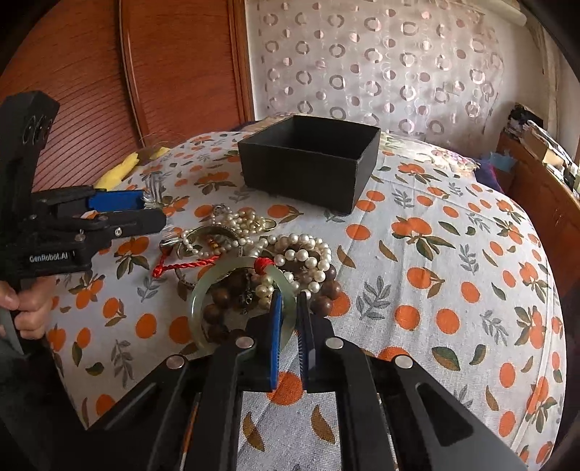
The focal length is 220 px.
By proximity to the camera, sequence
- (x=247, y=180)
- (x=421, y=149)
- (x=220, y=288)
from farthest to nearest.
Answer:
(x=421, y=149) → (x=247, y=180) → (x=220, y=288)

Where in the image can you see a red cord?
(189,266)

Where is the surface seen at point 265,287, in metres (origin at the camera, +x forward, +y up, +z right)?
(0.135, -0.027, -0.015)

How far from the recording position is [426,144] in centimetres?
103.9

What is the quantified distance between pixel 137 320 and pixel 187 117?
1.07 meters

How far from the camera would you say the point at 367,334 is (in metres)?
0.13

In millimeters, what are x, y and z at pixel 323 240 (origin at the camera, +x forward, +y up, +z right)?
(187, 4, 30)

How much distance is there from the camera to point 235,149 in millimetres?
350

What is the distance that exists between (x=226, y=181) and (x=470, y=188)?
352 millimetres

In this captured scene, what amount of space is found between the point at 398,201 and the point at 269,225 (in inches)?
5.63

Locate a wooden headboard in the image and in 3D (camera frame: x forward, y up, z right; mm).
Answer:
(163, 73), at (637, 747, -545)

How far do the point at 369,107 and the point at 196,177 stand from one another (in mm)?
1988

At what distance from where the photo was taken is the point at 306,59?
60.44 inches

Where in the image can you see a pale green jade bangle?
[198,297]

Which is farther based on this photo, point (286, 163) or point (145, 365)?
point (286, 163)

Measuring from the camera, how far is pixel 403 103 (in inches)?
58.49

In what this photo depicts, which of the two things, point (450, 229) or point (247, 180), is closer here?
point (450, 229)

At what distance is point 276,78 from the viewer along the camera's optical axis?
5.796ft

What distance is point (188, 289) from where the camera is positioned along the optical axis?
0.521 ft

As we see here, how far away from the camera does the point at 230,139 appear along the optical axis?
15.50 inches
